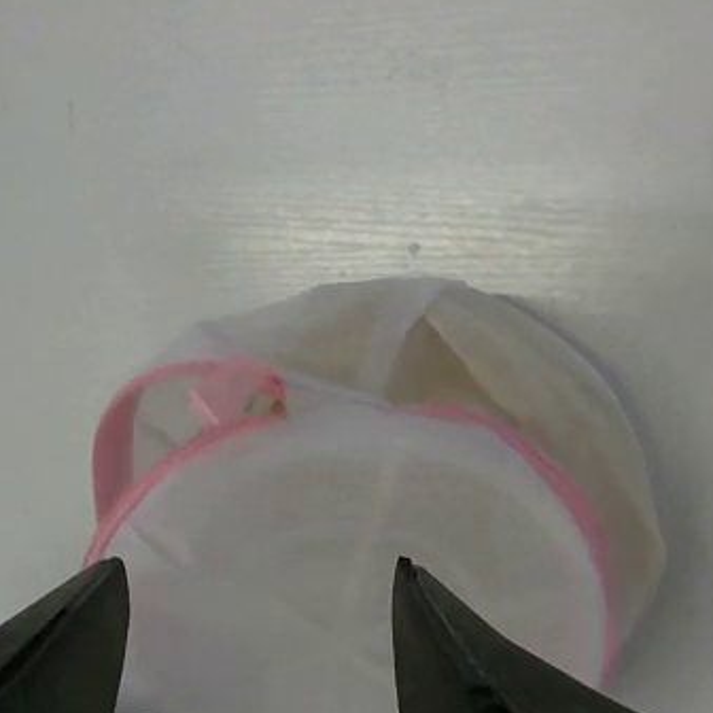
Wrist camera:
Q: Is the laundry bag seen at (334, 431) leftward or rightward of the gripper? Answer in a sentence.
A: The side of the gripper that the laundry bag is on is the right.
Q: How far does the hand have to reach forward to get level with the laundry bag? Answer in a sentence.
A: The approach depth from the fingertips to the laundry bag is about 6.3 cm.
